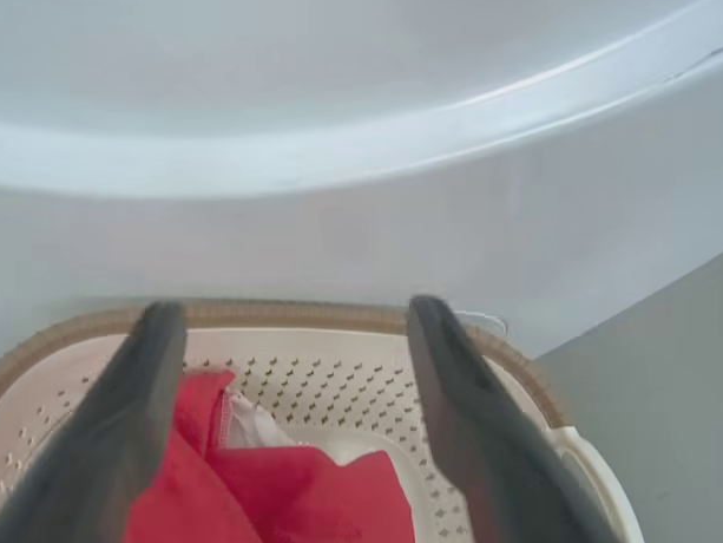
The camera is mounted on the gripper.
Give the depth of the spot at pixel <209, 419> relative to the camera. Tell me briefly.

I'd estimate 29.8 cm.

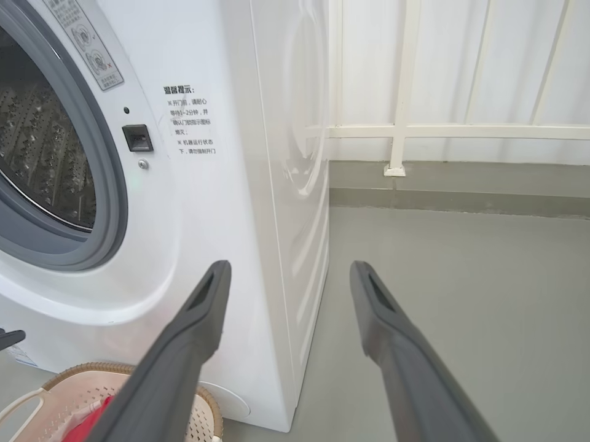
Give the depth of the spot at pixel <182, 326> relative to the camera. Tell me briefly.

I'd estimate 7.4 cm.

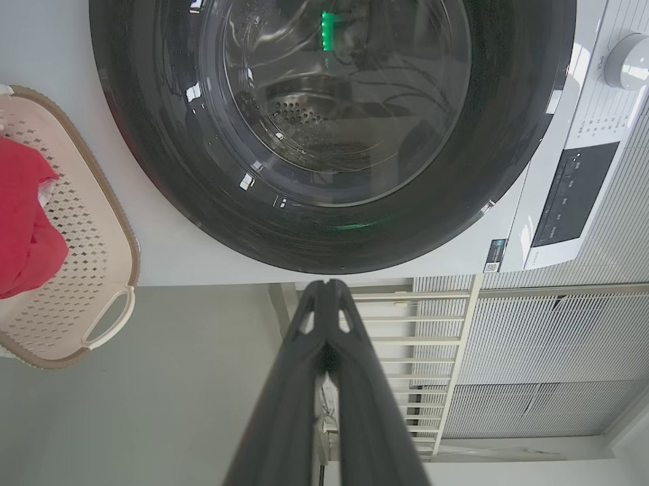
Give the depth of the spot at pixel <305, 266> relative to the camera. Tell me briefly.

I'd estimate 48.3 cm.

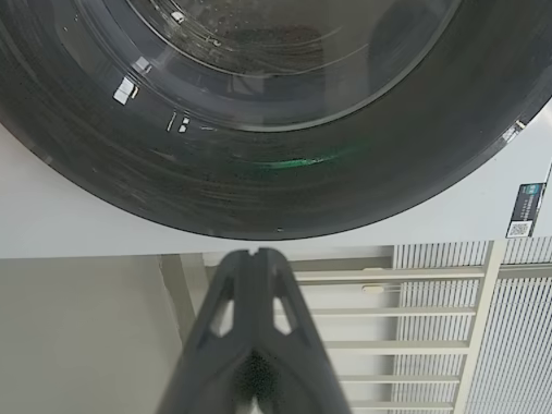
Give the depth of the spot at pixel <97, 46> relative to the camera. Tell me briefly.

I'd estimate 44.1 cm.

